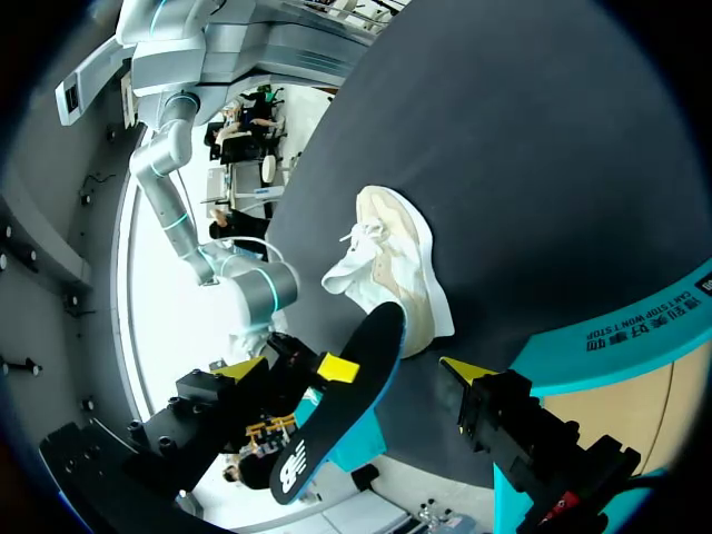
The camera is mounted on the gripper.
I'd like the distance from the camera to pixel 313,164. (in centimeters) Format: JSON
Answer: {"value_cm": 65.0}
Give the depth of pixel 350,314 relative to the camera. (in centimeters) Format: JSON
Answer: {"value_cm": 57.9}
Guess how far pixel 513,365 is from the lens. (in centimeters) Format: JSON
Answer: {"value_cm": 17.7}
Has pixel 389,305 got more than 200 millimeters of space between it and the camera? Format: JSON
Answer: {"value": true}
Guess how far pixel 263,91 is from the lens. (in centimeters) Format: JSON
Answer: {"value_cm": 324.0}
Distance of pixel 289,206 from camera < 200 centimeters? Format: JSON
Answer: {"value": true}
